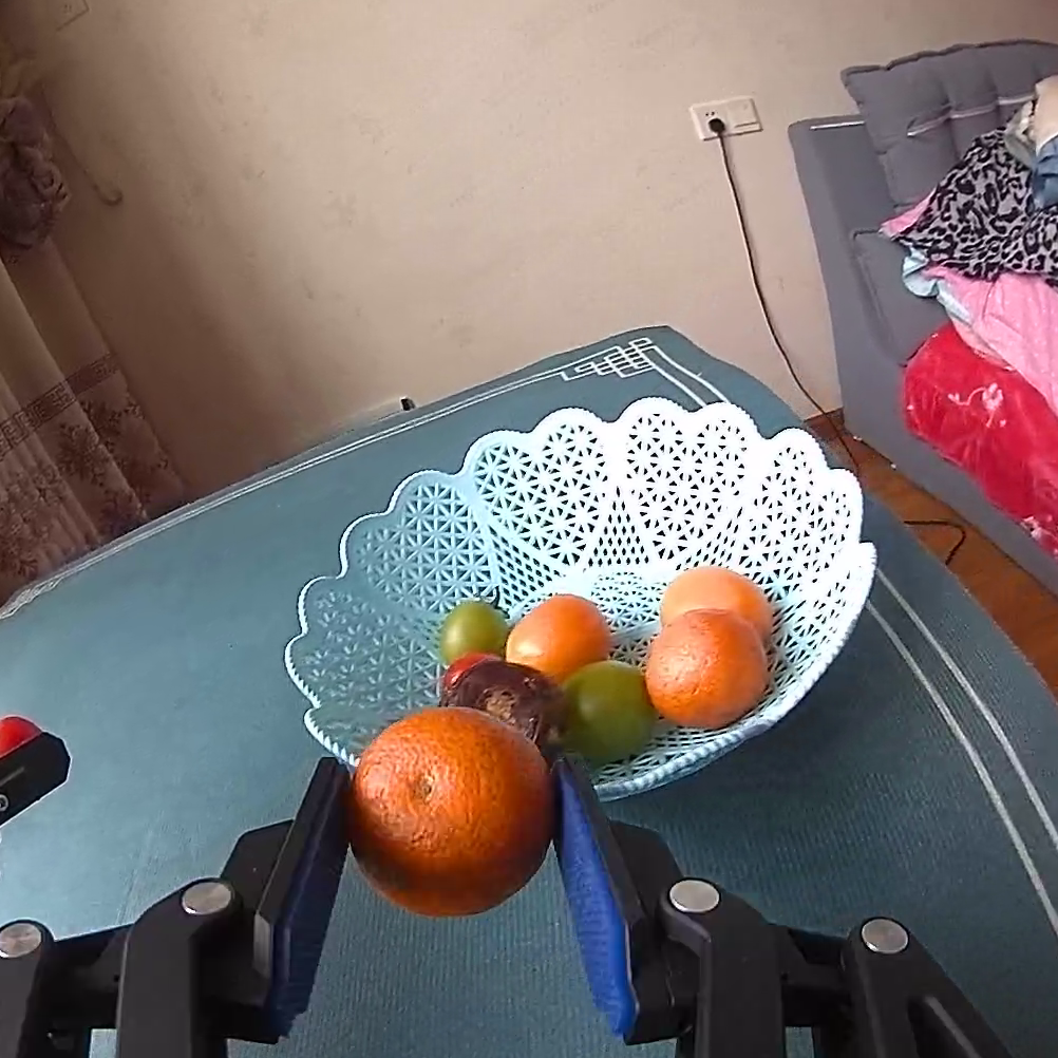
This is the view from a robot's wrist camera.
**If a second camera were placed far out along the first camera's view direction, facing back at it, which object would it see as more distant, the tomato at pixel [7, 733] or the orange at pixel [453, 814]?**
the orange

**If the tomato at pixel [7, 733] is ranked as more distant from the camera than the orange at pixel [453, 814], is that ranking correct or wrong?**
correct

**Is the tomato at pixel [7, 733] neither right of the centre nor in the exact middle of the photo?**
yes

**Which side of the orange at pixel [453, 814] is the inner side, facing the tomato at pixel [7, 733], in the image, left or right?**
left

